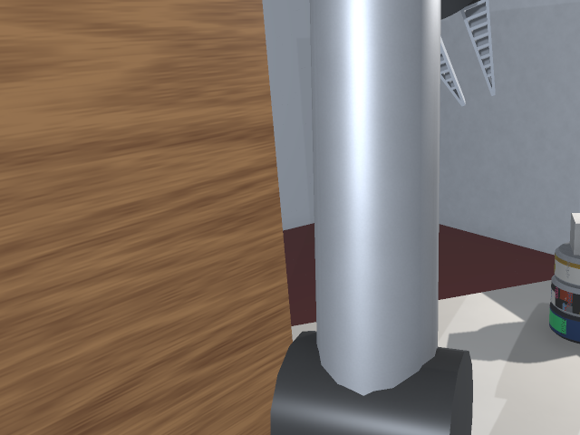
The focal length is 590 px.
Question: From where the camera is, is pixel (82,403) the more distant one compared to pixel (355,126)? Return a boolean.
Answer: True

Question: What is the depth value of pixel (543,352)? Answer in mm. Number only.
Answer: 693

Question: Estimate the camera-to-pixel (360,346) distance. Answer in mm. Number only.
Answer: 238

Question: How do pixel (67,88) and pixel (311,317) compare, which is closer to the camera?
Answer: pixel (67,88)

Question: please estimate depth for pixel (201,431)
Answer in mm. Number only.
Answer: 355

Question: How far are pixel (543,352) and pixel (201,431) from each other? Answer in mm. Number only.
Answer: 486

